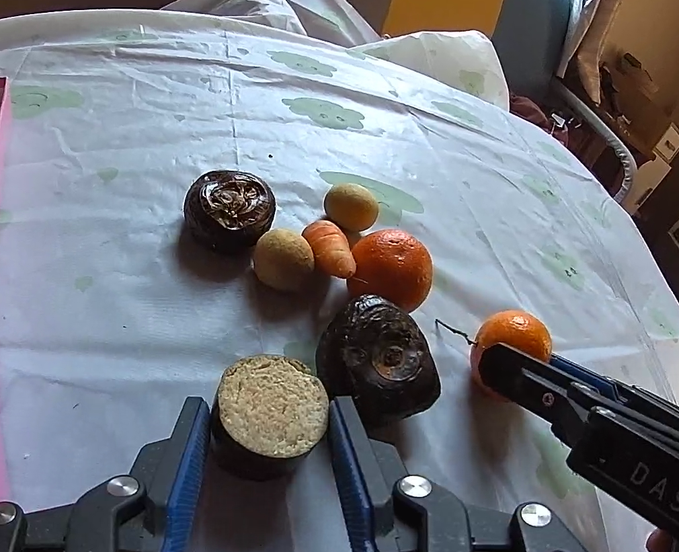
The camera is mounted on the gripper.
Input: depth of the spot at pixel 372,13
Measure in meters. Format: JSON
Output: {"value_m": 0.919}
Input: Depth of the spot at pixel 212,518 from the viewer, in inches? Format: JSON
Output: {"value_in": 4.2}
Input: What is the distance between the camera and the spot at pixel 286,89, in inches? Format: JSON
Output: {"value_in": 12.2}
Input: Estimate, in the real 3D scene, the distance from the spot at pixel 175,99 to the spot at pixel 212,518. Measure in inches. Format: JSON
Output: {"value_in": 9.9}
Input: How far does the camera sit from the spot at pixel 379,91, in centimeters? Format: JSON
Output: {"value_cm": 37.6}
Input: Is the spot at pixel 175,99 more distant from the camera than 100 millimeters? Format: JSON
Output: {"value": true}
